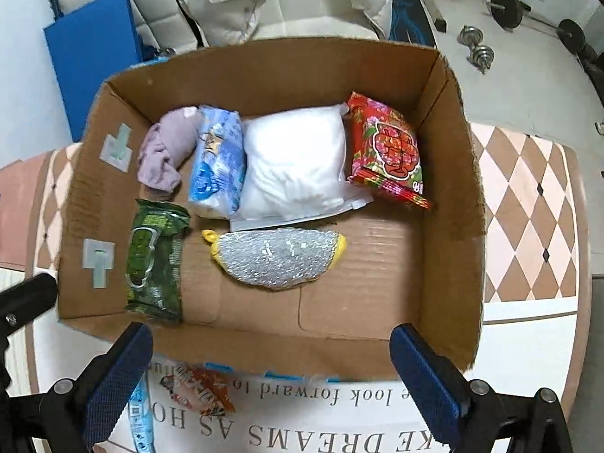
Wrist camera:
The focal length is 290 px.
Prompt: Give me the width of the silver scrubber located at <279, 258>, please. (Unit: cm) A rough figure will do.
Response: 5 cm

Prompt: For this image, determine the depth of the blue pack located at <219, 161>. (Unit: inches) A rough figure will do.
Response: 10 in

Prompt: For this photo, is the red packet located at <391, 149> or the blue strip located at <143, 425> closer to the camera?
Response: the red packet

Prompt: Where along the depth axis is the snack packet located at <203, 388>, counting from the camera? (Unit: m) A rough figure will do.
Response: 0.22 m

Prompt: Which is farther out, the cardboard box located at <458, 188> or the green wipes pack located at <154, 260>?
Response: the green wipes pack

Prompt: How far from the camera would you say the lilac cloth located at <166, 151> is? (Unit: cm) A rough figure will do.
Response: 27 cm

